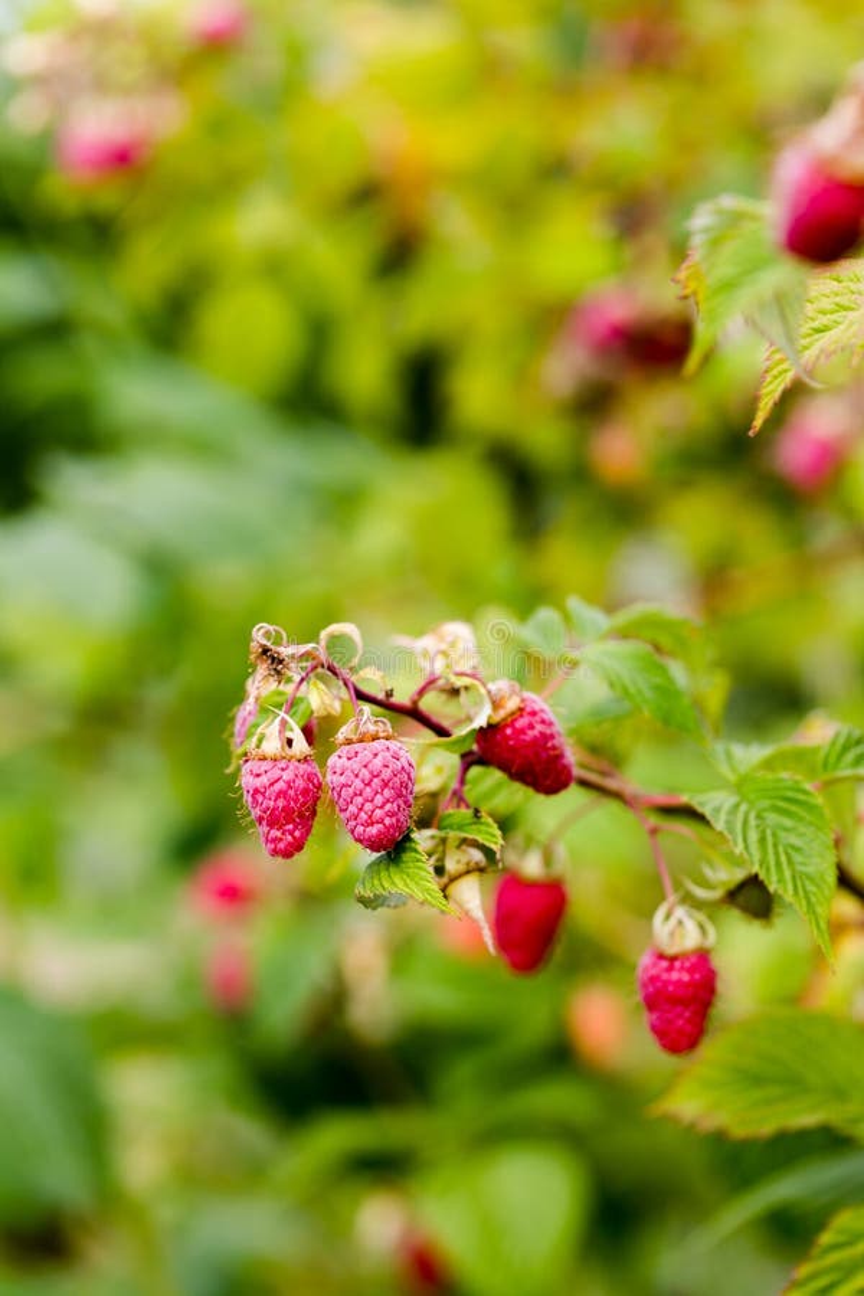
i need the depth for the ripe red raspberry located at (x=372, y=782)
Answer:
roughly 36.3 cm
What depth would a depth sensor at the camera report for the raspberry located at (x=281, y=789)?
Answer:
roughly 36.9 cm
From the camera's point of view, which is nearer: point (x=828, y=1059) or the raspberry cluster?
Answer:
the raspberry cluster
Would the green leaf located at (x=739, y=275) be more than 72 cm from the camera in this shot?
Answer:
no
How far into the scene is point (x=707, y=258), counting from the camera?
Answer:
roughly 40.6 cm
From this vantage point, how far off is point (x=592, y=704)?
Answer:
roughly 44.3 cm
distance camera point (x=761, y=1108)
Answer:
roughly 46.0 cm
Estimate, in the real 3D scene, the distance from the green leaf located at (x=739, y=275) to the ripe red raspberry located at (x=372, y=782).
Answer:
roughly 12.6 cm
